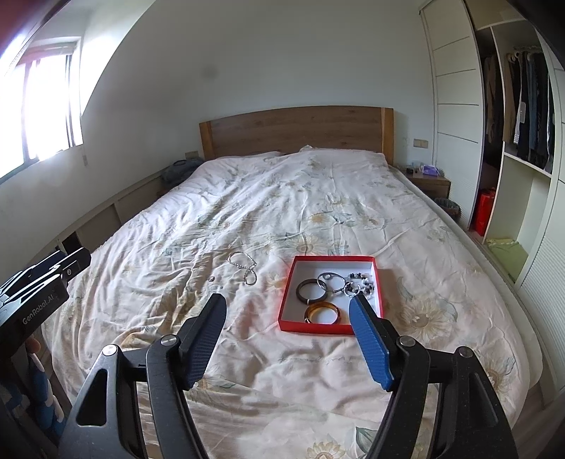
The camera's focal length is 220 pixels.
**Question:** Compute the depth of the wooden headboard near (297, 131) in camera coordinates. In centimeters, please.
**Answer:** Approx. 180.1 centimeters.

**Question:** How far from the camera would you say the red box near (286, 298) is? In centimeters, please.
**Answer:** Approx. 47.4 centimeters.

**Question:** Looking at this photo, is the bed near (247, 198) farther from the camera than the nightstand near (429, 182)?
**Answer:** Nope.

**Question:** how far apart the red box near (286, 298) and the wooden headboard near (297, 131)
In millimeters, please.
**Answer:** Approx. 1742 millimeters.

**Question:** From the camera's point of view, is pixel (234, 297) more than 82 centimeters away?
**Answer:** Nope.

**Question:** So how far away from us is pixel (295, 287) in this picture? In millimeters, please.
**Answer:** Approx. 512 millimeters.

